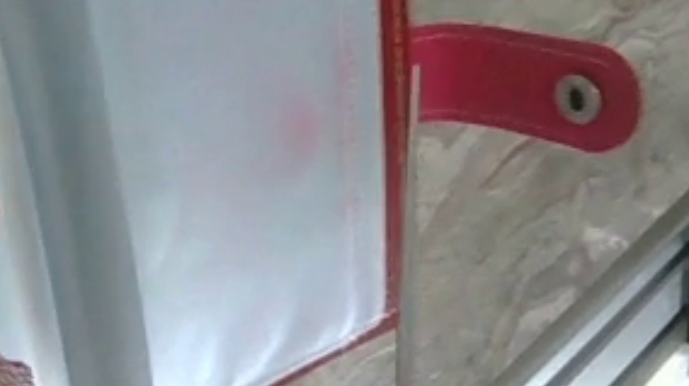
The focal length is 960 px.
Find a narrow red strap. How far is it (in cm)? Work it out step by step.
Pixel: (566, 93)
Endpoints: (415, 64), (639, 107)
Apparent size = sqrt((639 - 415)^2 + (107 - 64)^2) = 228 px
Physical size: about 4.6 cm
Distance = focal length * physical size / apparent size = 960 * 4.6 / 228 = 19.4 cm
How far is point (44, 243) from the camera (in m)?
0.143
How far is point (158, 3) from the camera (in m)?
0.148
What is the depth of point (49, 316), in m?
0.145
